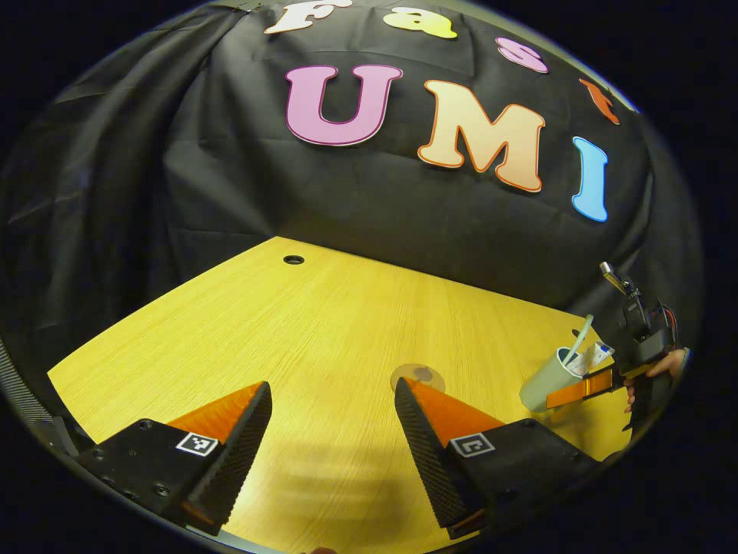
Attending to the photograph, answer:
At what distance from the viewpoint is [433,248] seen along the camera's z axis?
65.3 cm

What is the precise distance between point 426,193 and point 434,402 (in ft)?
1.926

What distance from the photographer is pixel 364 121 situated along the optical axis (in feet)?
1.656

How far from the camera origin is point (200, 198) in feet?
1.836

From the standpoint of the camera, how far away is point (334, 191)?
615 millimetres

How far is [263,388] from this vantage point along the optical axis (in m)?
0.119

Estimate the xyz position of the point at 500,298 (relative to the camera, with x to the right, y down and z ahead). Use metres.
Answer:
(0.382, 0.066, 0.639)

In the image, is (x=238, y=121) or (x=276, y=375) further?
(x=238, y=121)

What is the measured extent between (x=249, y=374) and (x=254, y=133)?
26.31 inches

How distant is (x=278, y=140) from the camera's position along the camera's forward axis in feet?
1.777

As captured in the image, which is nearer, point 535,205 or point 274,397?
point 274,397

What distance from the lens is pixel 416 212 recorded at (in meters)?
0.619

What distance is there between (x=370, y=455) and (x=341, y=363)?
151 millimetres

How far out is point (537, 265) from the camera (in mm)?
619

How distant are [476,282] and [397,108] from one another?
22.87 inches

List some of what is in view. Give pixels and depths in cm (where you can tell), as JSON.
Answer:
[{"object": "coaster", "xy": [418, 375]}, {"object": "cup", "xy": [546, 378]}, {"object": "desktop", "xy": [276, 323], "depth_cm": 36.1}]

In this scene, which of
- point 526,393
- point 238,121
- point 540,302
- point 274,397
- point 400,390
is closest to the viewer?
point 400,390

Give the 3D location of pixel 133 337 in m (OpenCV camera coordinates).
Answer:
(-0.350, 0.103, 0.230)
